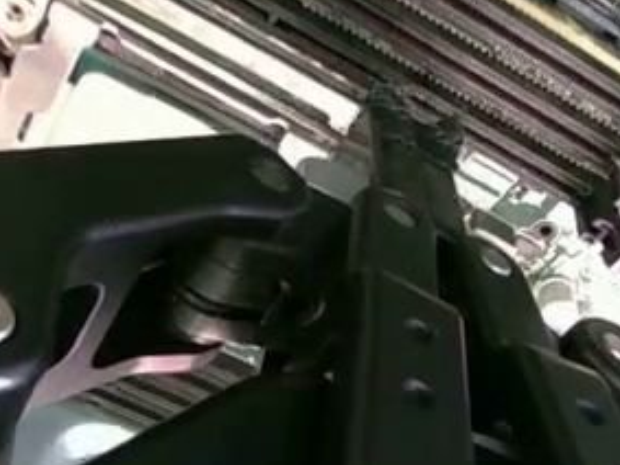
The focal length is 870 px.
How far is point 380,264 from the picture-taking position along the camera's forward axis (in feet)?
0.34

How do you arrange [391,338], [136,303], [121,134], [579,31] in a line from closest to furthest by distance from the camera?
[391,338]
[136,303]
[579,31]
[121,134]

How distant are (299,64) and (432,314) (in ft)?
0.27

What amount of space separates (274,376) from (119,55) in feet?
0.31

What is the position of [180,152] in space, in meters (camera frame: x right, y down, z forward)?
(-0.016, -0.010, 0.109)

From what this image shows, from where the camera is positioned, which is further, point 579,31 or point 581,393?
point 579,31

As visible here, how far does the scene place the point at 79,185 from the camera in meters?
0.09

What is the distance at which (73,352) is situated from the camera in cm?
9.4

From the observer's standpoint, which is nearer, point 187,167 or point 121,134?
point 187,167

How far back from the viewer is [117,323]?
10.5cm

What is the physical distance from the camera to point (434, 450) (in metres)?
0.08

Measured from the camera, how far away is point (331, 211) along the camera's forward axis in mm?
121

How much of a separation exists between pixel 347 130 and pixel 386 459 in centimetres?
10.0

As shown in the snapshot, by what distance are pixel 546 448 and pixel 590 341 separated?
0.03 meters

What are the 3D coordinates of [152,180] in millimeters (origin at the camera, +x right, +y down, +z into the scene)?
(-18, -6, 101)

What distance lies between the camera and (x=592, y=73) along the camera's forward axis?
155 mm

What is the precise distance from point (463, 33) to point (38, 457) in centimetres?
15.7

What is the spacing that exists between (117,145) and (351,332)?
0.123 ft

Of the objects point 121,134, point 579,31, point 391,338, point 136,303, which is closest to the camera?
point 391,338

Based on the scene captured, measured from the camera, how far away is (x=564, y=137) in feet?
0.54

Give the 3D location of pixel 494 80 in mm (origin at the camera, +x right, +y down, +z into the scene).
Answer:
(34, -28, 157)

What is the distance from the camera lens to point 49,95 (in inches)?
6.59

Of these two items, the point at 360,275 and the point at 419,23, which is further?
the point at 419,23
